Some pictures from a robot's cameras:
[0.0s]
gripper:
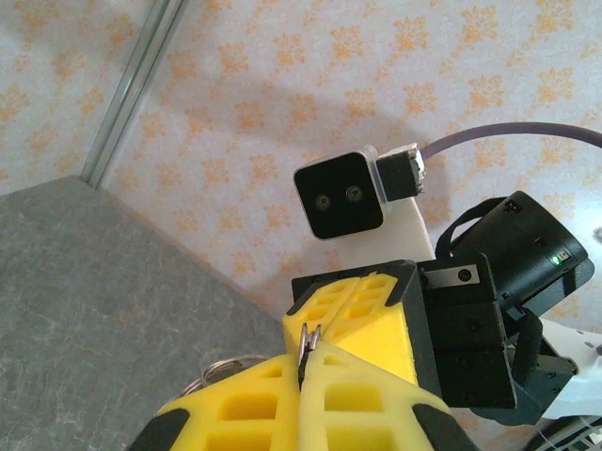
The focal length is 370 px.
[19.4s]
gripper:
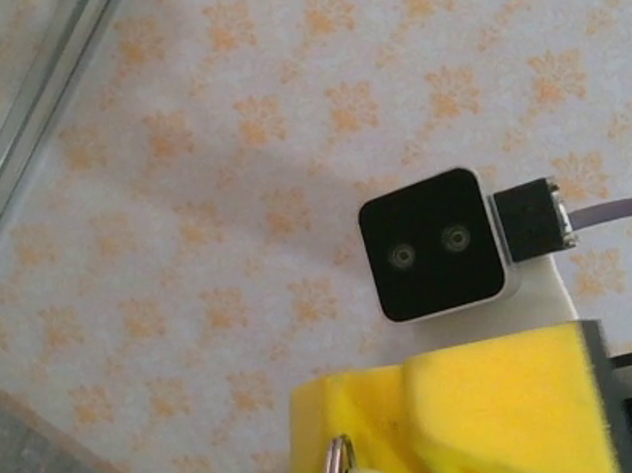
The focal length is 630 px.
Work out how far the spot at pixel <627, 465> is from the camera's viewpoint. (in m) 0.103 m
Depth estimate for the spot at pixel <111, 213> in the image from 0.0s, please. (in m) 0.673 m
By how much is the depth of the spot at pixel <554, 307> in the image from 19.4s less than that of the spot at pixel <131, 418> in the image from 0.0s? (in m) 0.242 m
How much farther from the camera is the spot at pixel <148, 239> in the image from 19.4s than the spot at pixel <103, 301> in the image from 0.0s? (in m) 0.151 m
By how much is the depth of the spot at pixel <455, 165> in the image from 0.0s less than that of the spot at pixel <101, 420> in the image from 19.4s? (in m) 0.103 m
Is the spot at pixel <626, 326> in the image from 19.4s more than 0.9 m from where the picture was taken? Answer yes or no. no
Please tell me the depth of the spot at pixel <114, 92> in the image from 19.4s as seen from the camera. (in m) 0.656 m
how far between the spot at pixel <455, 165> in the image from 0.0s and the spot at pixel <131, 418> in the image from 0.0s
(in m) 0.584 m
